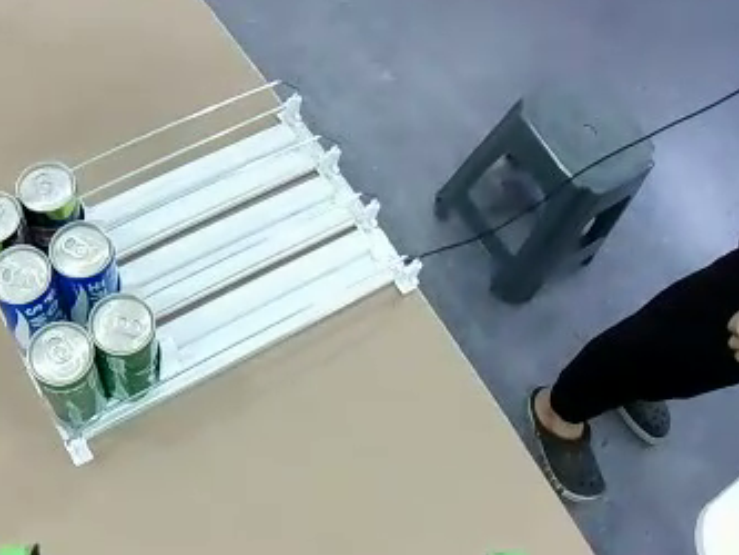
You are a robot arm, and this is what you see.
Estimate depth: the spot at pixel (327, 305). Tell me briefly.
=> The camera is 77.8 cm from the spot at pixel (327, 305).
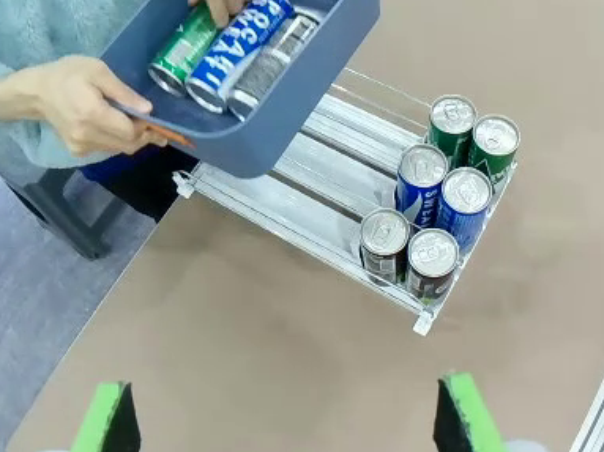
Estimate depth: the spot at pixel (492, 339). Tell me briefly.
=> The camera is 63.5 cm from the spot at pixel (492, 339).
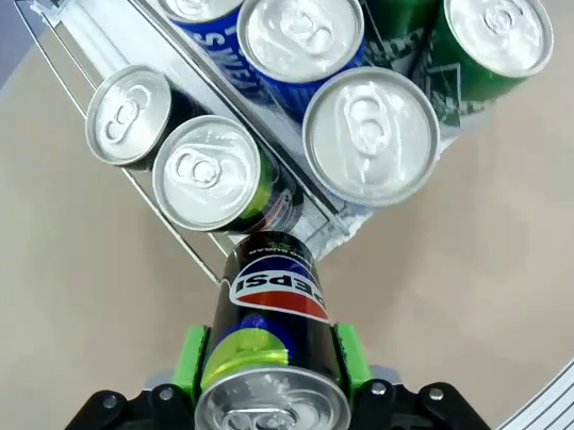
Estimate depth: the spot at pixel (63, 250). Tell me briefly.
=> The camera is 32.3 cm from the spot at pixel (63, 250).
